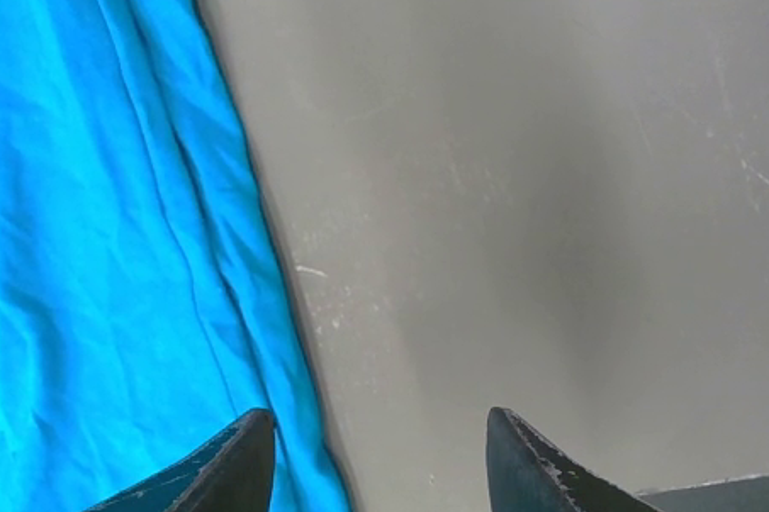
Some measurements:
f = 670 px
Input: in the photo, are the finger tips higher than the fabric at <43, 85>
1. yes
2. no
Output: 2.
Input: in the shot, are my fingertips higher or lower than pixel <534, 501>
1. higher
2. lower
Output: 1.
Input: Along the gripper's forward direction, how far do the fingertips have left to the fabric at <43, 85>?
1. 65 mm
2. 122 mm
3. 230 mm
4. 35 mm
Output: 2.
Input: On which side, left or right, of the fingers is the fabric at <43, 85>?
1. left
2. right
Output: 1.
